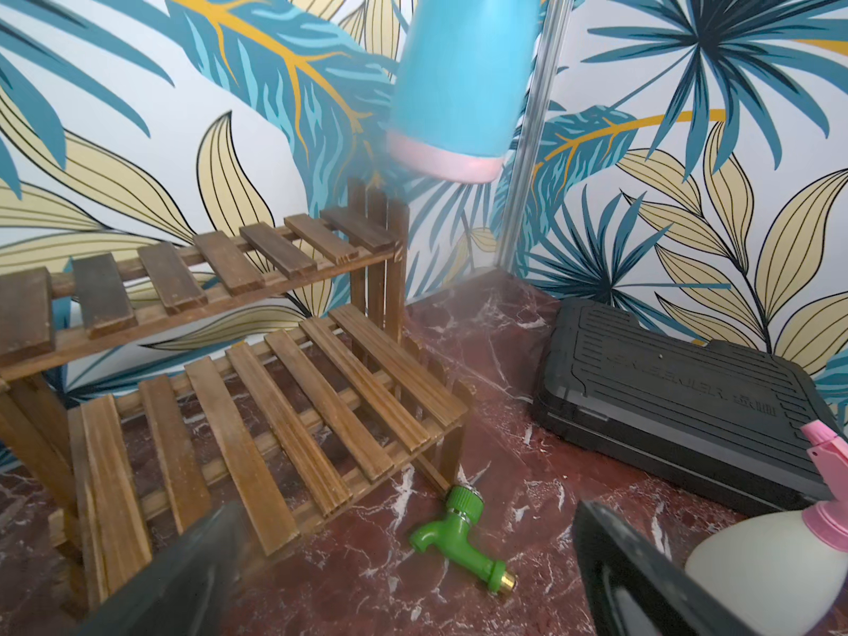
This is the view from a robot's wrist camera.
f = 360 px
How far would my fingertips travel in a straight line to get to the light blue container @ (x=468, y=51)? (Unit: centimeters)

20.8 cm

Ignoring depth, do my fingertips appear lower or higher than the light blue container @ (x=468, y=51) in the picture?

lower

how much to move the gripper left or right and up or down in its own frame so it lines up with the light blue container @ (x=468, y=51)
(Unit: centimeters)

right: 3.3 cm, up: 12.0 cm

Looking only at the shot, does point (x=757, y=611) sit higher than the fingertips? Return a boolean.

false

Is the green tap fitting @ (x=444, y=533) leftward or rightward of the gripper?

right

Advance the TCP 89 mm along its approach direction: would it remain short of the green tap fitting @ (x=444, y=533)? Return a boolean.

true

